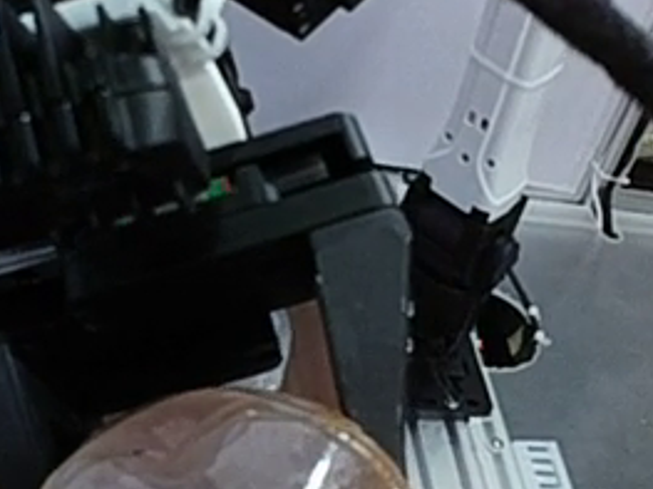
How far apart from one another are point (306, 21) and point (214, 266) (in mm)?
107

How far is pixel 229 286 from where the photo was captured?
0.17 m

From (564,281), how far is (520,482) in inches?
10.05

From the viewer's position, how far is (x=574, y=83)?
800 millimetres

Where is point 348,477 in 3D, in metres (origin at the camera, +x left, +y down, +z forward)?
(-0.004, 0.033, 0.117)

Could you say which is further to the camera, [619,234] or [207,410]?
[619,234]

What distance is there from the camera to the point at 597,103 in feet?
2.69

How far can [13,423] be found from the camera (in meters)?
0.16

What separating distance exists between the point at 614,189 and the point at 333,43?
0.38m

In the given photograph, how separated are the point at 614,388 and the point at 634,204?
310mm

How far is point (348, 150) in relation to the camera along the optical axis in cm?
17.7

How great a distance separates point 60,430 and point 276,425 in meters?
0.07

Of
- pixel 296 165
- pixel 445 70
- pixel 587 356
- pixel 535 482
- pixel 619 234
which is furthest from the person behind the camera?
pixel 619 234

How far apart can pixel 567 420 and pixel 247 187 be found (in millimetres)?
532

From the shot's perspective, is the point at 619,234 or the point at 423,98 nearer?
the point at 423,98

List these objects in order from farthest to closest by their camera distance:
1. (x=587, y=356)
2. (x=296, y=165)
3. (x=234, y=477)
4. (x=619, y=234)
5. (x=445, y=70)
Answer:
(x=619, y=234), (x=445, y=70), (x=587, y=356), (x=296, y=165), (x=234, y=477)

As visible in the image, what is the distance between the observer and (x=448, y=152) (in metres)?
0.55

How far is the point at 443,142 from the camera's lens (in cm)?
55.7

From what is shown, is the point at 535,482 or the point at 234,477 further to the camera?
the point at 535,482

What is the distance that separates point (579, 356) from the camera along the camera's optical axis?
70.2cm

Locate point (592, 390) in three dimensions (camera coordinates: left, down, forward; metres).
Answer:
(-0.222, 0.123, 0.670)

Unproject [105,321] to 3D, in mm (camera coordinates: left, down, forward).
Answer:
(46, 17, 171)

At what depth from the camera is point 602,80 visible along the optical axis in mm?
805
